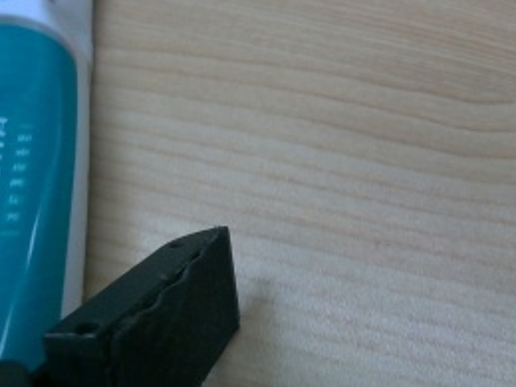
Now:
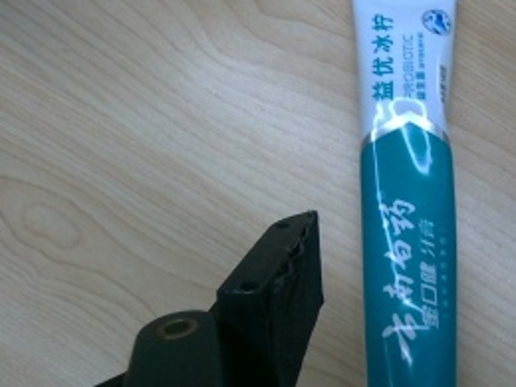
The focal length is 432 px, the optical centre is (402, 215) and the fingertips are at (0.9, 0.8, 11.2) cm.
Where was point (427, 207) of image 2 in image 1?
[1, 103]
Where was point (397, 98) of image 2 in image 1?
out of view
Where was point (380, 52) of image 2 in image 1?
out of view
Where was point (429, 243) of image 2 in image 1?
out of view
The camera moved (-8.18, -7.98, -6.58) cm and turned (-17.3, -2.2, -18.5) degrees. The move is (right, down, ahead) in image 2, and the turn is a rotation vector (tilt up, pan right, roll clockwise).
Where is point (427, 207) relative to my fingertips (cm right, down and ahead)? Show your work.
Match in image 1: (1, 103)
Lens distortion: small
Without the rotation = (1, 103) rotated by (17.3, 2.2, 18.5) degrees = (46, -191)
Disparity in y = -191 - 207 = -398 px
Pixels from centre = -191 - 215 = -406 px
Depth = (focal length * move down - pixels from centre * move ahead) / disparity = (432 * (-7.98) - (-406) * (-6.58)) / (-398) = (-3447.36 - 2671.48) / (-398) = -6118.84 / (-398) = 15.4 cm
Right of the camera = (x - centre x) * depth / focal length = (427 - 402) * 15.4 / 432 = 0.9 cm
Down from the camera = (y - centre y) * depth / focal length = (207 - 215) * 15.4 / 432 = -0.3 cm
From the fingertips = (right, down, depth) - fingertips = (0.9, -0.3, 15.4) - (0.9, 0.8, 11.2) = (0.0, -1.1, 4.2) cm
Would closing now pinch that exact spot? no
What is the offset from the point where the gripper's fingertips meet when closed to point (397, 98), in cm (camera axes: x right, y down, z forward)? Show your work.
Match in image 1: out of view, so can't triangulate
Depth by eye: about 15.9 cm
Right of the camera = (x - centre x) * depth / focal length = (397 - 402) * 15.9 / 432 = -0.2 cm
Down from the camera = (y - centre y) * depth / focal length = (98 - 215) * 15.9 / 432 = -4.3 cm
From the fingertips = (right, down, depth) - fingertips = (-0.2, -4.3, 15.9) - (0.9, 0.8, 11.2) = (-1.1, -5.1, 4.7) cm
Would closing now pinch that exact spot? no
